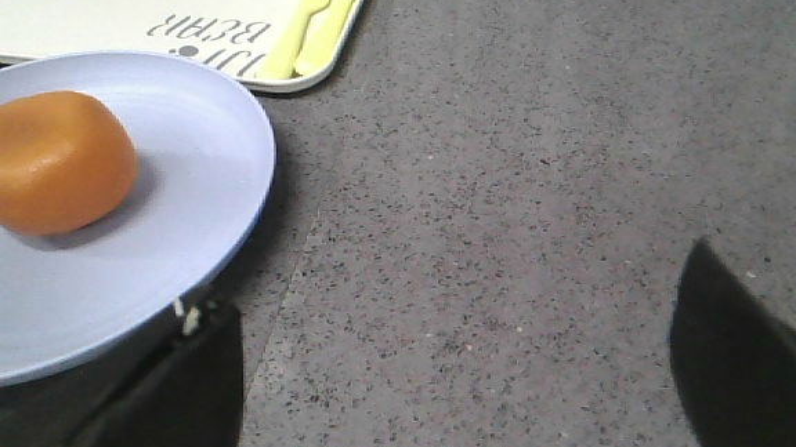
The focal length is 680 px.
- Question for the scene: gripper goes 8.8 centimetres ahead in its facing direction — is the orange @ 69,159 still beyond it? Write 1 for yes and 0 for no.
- 1
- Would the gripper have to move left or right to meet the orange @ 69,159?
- Left.
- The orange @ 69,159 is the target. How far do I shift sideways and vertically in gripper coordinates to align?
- Left 17.7 centimetres / down 4.9 centimetres.
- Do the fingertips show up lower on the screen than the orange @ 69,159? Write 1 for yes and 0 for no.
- 1.
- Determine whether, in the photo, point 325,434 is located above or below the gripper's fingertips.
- Below.
